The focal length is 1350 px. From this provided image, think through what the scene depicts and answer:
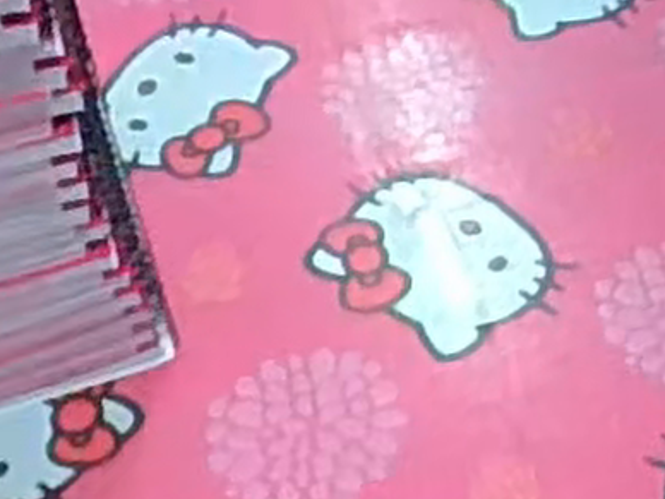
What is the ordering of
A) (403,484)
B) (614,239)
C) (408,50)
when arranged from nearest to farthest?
(403,484)
(614,239)
(408,50)

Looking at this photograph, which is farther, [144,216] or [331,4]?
[331,4]

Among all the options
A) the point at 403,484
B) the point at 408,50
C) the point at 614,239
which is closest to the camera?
the point at 403,484

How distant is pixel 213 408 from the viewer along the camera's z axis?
0.49 m

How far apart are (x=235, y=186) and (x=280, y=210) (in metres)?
0.02

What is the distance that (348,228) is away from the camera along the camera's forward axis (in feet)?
1.72

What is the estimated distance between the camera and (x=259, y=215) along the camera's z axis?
0.53 m

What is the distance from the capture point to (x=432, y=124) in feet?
1.80

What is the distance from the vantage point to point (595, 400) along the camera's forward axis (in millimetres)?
474

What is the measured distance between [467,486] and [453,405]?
0.03 m

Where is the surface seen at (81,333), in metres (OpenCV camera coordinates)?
(-0.085, 0.028, 0.475)

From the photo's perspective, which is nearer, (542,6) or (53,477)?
(53,477)

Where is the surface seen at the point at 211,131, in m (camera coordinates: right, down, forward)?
(-0.049, -0.048, 0.557)

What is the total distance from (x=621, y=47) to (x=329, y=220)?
0.15 meters

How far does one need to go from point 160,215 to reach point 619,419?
0.638 ft

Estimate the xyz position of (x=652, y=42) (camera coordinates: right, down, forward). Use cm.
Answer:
(13.8, -9.0, 56.8)

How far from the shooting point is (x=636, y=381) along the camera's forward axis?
18.72 inches

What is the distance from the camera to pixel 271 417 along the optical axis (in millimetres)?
481

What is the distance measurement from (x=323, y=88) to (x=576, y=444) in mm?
191

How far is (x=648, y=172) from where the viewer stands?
52.9 centimetres

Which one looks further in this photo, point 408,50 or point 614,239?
point 408,50

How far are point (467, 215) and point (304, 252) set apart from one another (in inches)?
2.54

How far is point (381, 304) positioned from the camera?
0.50 metres
